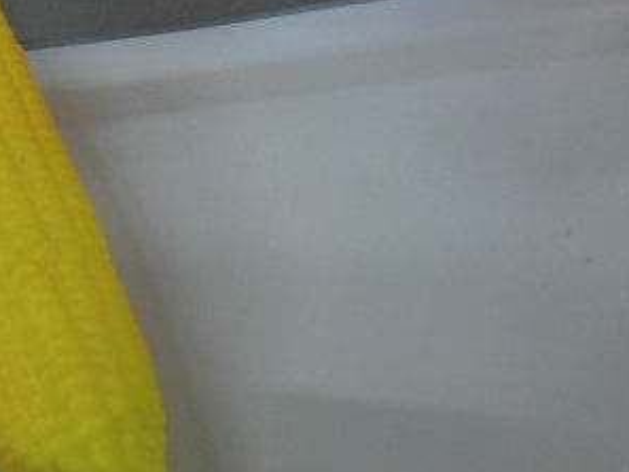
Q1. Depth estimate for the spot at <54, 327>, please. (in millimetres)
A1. About 192 millimetres.

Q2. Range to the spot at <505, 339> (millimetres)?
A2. About 223 millimetres.

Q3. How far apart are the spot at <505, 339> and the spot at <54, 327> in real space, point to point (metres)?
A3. About 0.099 metres.

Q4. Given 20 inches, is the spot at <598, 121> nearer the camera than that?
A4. Yes.

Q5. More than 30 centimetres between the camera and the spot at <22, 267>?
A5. No.

